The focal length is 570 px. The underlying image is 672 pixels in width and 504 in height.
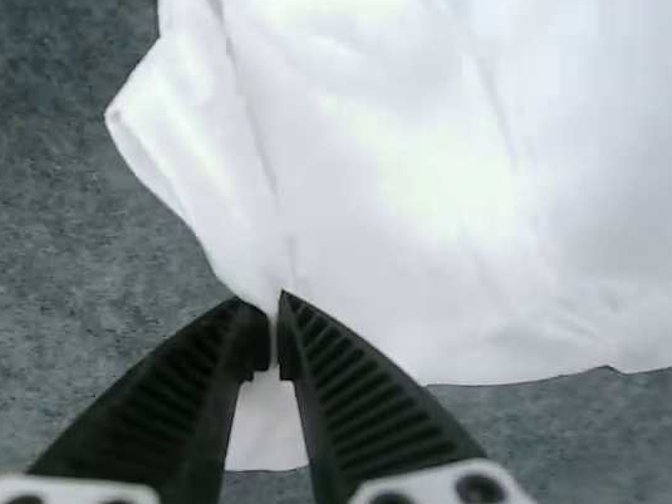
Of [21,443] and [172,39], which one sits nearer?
[172,39]

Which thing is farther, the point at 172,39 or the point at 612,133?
the point at 612,133

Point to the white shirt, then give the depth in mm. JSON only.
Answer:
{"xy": [417, 136], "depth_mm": 160}

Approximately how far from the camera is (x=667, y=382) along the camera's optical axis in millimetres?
222

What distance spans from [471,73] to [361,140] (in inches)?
1.40

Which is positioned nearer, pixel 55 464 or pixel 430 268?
pixel 55 464

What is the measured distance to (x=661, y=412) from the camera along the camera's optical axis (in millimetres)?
228

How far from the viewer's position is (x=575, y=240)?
0.18 m

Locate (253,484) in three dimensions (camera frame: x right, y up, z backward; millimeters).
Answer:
(-33, -93, -233)

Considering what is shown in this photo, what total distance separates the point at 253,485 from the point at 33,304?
11.2 centimetres

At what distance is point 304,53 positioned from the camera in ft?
0.48

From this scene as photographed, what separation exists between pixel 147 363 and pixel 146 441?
0.81 inches

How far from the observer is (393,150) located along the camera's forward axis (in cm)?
16.0

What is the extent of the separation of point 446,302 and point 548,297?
0.03m

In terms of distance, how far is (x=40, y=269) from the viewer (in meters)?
0.18

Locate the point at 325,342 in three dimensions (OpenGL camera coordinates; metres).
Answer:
(-0.002, -0.018, -0.117)

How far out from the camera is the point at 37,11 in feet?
0.48

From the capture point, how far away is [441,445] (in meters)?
0.09
